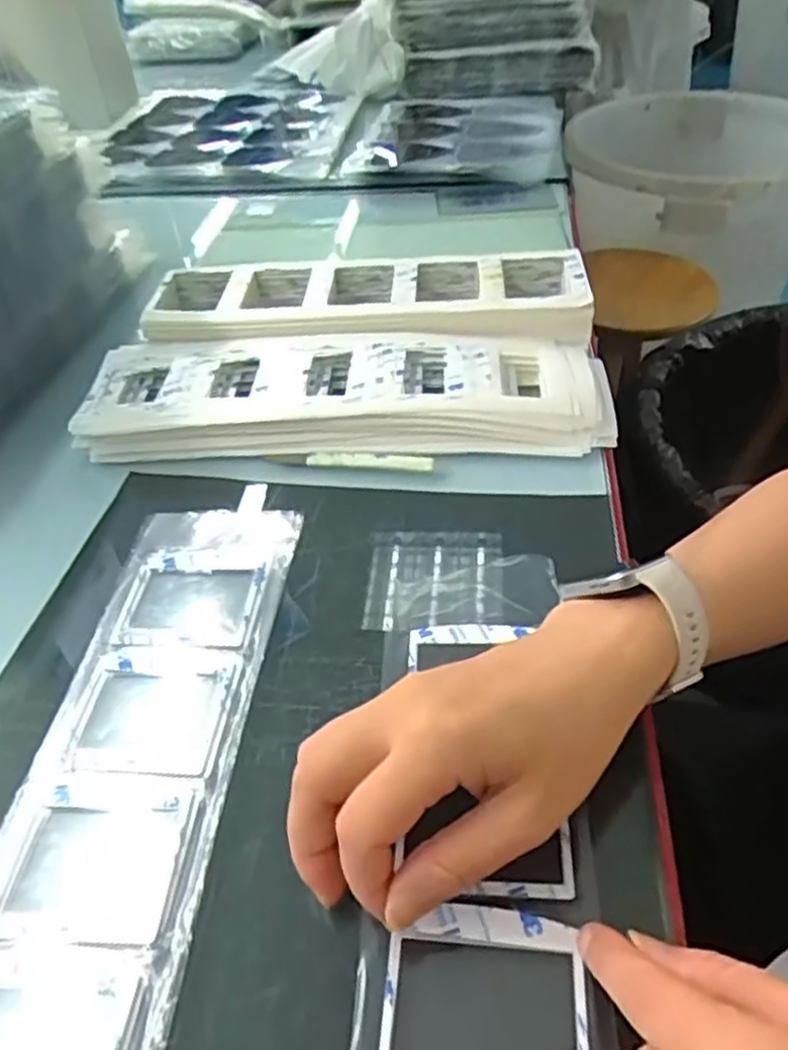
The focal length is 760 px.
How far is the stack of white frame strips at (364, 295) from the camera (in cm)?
56.1
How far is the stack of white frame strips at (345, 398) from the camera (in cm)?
49.9
